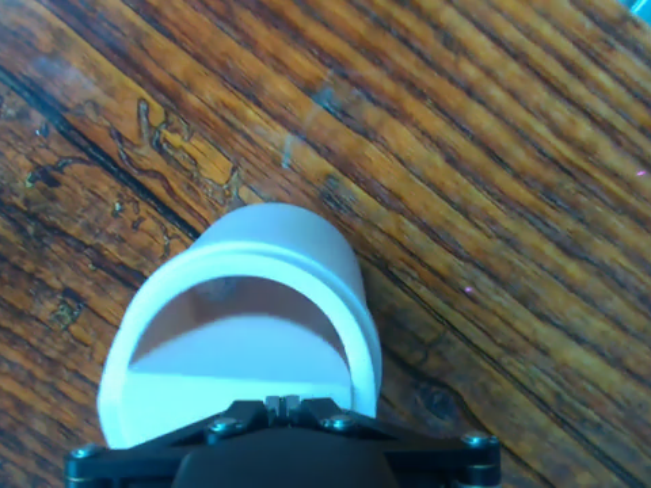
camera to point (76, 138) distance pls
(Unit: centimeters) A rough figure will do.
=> 42 centimeters.
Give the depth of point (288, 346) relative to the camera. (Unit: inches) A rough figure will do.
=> 12 inches.
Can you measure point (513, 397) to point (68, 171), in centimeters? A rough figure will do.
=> 36 centimeters.
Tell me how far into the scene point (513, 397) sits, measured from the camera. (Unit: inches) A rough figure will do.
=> 18 inches.
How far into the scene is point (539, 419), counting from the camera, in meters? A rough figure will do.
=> 0.46 meters.
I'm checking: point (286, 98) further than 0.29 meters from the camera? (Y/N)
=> Y.
